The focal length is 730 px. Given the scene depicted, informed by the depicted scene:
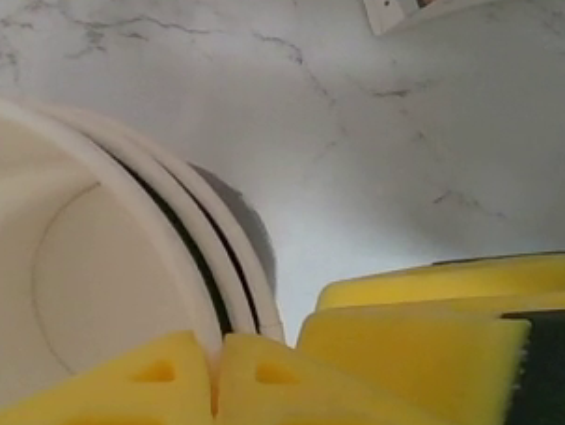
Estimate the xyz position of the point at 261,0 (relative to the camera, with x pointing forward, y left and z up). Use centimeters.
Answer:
(24.8, 0.7, 7.3)

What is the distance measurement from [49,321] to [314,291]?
93mm

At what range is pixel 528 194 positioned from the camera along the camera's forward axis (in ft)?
0.859

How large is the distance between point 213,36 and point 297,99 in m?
0.036

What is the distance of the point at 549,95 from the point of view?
0.260 m

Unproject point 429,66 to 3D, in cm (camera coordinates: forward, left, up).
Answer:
(25.5, -5.1, 5.1)

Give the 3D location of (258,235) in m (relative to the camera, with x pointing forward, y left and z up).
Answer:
(0.254, 0.009, -0.008)

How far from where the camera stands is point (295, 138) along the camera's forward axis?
0.828ft

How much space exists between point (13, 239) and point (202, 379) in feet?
0.395

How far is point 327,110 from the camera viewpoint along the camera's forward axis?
0.829ft

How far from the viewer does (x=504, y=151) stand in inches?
10.23

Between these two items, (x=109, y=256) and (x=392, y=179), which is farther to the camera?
(x=392, y=179)

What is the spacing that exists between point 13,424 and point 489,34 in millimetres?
227

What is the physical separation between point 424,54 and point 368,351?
0.549 ft

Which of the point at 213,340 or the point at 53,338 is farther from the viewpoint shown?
the point at 53,338

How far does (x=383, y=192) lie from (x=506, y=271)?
0.088 meters

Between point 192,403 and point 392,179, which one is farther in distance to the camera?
point 392,179

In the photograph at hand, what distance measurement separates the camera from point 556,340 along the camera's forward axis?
0.093 metres

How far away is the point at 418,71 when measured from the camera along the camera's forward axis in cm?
25.5

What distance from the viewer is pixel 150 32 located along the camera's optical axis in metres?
0.245

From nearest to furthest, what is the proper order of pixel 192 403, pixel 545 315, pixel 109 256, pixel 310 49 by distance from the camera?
1. pixel 192 403
2. pixel 545 315
3. pixel 109 256
4. pixel 310 49

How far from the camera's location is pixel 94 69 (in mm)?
244

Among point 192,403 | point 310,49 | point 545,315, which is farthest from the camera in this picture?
point 310,49
